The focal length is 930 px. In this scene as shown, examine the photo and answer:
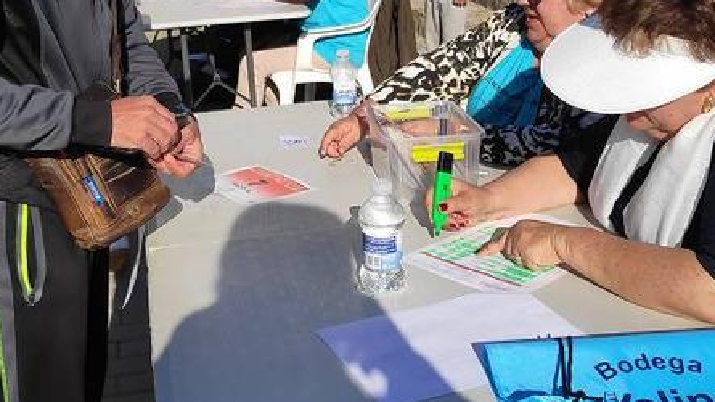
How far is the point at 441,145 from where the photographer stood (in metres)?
2.38

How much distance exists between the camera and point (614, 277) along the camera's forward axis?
5.84 feet

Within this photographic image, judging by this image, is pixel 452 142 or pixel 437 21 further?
pixel 437 21

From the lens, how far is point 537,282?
1.87 metres

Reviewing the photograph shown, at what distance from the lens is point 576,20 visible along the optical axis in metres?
2.61

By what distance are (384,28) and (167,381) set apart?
13.4 feet

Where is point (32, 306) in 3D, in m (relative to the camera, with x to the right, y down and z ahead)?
(-0.64, 0.21, 1.83)

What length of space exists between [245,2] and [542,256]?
3578 mm

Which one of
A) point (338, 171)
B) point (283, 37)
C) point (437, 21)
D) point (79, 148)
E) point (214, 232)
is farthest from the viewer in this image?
point (437, 21)

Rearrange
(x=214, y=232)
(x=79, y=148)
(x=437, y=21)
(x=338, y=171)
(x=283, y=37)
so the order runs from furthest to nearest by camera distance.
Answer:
1. (x=437, y=21)
2. (x=283, y=37)
3. (x=338, y=171)
4. (x=214, y=232)
5. (x=79, y=148)

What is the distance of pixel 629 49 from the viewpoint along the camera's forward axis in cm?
174

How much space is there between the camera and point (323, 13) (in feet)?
16.7

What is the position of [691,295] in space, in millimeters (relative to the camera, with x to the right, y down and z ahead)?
(578, 161, 1659)

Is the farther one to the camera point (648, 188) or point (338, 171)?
point (338, 171)

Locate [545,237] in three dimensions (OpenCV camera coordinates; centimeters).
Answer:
(38, 7, 192)

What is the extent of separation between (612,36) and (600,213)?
0.46 metres

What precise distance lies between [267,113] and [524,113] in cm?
88

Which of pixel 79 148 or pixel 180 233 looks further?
pixel 180 233

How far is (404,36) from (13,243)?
393 cm

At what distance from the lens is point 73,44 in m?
1.83

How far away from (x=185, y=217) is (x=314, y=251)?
0.40 metres

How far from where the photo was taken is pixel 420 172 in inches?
92.8

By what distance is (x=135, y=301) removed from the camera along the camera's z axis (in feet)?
12.9
